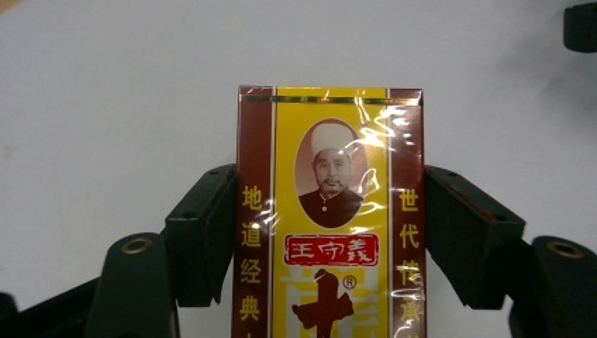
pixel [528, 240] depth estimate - 13.4 cm
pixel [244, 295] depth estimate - 8.2 cm
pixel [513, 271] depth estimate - 6.5 cm
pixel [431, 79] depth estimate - 17.3 cm
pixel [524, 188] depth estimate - 14.3 cm
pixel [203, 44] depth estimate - 19.8 cm
